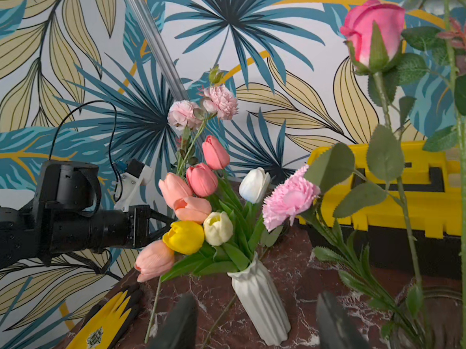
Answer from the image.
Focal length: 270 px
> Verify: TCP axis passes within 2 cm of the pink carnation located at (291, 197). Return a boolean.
False
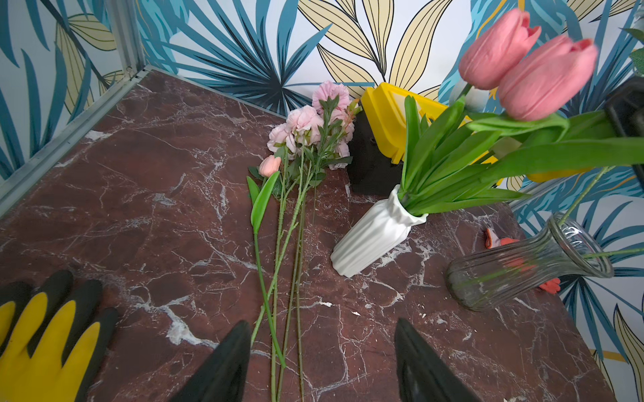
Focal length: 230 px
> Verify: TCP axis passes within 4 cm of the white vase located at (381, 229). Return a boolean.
False
